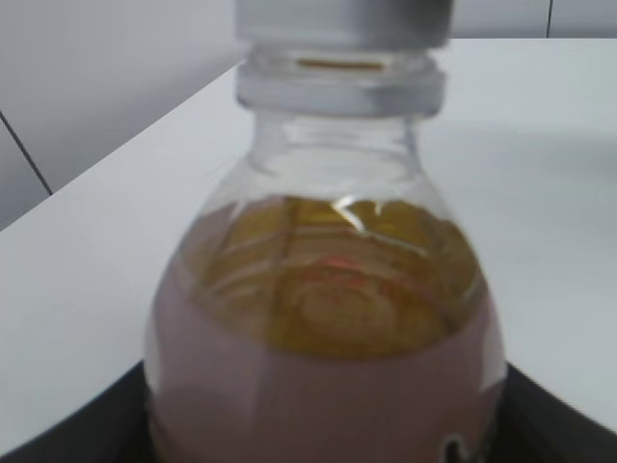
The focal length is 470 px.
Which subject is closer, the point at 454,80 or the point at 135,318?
the point at 135,318

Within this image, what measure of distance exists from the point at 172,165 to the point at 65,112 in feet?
0.551

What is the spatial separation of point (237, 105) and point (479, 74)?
0.885 feet

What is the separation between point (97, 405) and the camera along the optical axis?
0.387 ft

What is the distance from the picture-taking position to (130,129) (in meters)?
0.602

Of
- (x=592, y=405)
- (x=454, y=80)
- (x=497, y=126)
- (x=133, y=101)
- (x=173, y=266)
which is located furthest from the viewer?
(x=133, y=101)

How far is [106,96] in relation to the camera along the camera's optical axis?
567mm

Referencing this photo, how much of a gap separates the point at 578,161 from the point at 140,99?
496mm

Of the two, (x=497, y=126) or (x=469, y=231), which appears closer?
(x=469, y=231)

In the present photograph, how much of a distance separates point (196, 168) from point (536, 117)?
1.007 feet

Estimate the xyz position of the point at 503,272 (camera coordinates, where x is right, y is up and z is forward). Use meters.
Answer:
(0.114, -0.033, 0.279)

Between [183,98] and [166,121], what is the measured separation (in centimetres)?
11.3

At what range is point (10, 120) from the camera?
48.4cm

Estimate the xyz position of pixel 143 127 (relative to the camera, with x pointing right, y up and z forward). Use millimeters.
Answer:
(-214, 113, 616)

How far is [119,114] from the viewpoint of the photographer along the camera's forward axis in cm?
58.6

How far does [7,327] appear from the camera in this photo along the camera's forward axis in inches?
12.10

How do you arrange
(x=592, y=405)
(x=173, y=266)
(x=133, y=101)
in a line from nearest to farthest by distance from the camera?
(x=592, y=405)
(x=173, y=266)
(x=133, y=101)

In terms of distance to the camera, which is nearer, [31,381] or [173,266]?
[31,381]

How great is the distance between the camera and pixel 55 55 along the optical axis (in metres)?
0.506

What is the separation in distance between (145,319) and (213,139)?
24.4 centimetres

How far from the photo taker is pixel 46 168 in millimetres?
525

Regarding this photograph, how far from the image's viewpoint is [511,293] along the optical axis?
10.44 inches

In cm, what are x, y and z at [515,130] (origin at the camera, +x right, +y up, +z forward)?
(17.3, 7.1, 40.1)
